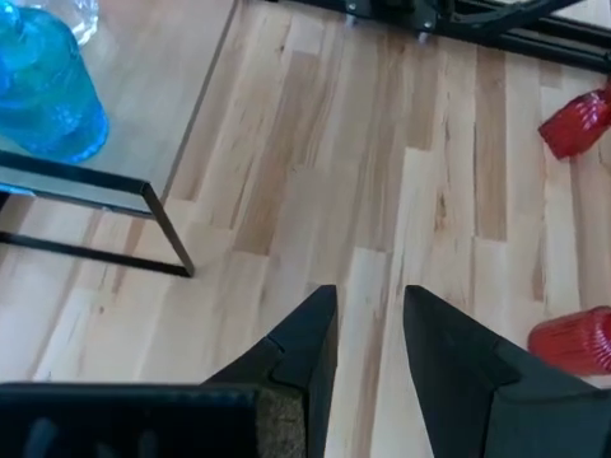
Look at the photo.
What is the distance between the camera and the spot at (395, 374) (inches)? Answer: About 15.8 inches.
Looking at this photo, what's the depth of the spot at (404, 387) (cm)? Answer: About 39.7 centimetres.
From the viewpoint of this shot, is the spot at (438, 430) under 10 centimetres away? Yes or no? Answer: Yes.
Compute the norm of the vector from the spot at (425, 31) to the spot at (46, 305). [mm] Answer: About 561 millimetres.
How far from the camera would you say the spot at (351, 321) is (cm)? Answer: About 42.0 centimetres.
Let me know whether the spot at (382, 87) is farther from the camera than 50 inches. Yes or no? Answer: No.
